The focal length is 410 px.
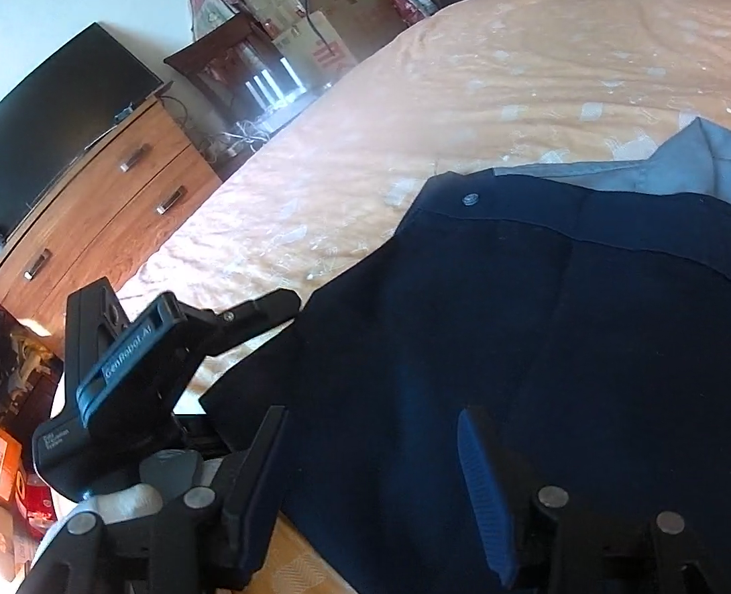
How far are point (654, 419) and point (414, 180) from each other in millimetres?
313

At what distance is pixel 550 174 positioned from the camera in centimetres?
30.4

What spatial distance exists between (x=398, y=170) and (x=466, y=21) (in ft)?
2.277

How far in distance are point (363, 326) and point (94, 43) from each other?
1.715 meters

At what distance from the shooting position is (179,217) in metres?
1.207

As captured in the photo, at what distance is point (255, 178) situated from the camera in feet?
2.008

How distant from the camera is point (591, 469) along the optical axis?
0.494 ft

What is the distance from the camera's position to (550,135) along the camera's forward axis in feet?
1.188

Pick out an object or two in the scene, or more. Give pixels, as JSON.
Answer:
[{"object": "orange bed", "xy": [579, 66]}]

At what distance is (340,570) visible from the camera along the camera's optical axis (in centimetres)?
17.8

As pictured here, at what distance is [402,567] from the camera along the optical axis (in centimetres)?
16.5

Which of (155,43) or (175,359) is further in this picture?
(155,43)

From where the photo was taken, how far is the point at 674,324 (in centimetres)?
16.9

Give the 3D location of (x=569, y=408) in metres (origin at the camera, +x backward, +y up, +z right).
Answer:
(-0.175, -0.052, 0.097)

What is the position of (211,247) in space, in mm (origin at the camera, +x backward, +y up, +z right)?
(-519, 67, -202)

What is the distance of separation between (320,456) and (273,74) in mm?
1663

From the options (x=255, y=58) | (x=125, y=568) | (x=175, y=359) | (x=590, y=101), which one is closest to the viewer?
(x=125, y=568)

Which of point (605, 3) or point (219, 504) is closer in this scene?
point (219, 504)
